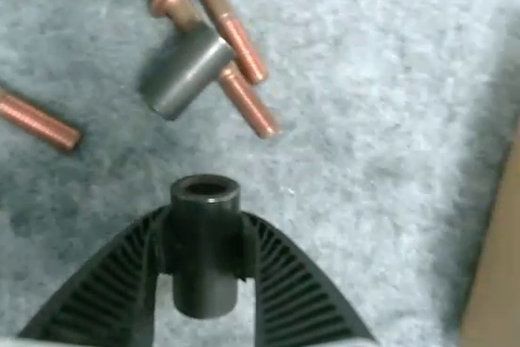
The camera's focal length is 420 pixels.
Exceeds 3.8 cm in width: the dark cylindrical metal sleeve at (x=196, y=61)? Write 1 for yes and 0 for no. 0
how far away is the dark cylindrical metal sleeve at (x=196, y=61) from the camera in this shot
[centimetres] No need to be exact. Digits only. 15
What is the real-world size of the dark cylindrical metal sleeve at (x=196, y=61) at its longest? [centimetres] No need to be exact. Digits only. 3
